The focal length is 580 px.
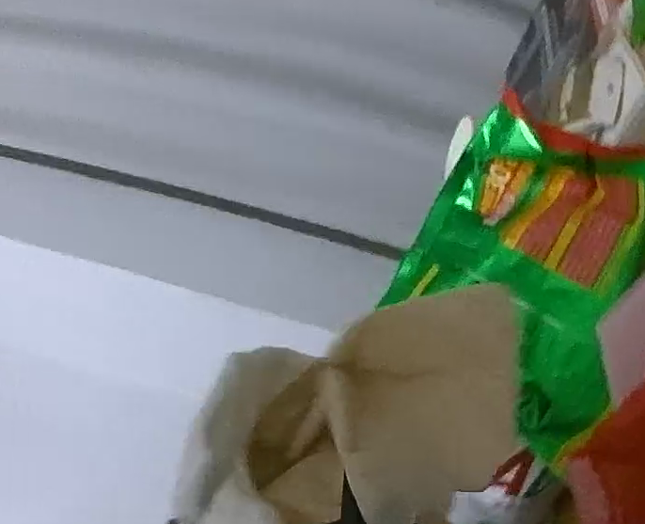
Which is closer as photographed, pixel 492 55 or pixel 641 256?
pixel 641 256

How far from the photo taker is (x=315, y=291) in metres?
1.522

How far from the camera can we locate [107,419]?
5.575ft

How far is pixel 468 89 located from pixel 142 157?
867mm

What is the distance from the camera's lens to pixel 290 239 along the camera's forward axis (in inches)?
63.52

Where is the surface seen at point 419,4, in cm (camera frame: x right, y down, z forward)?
(17.9, -51.3, 106.0)

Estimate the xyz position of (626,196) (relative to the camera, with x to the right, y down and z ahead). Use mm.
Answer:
(141, -35, 246)

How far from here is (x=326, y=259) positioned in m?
1.601

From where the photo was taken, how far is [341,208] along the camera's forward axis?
1.518 metres

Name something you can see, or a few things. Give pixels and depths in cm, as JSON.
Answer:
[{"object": "green snack wrapper", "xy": [539, 233], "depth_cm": 27.2}]

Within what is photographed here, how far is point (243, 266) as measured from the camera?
1.517m

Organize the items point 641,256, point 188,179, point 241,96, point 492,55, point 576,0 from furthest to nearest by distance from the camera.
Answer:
point 188,179 > point 241,96 > point 492,55 > point 576,0 > point 641,256

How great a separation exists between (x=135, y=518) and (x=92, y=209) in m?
0.904

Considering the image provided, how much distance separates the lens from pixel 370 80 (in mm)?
1223

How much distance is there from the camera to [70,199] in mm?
1515

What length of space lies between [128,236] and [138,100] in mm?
359

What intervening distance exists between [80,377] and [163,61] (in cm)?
103.8
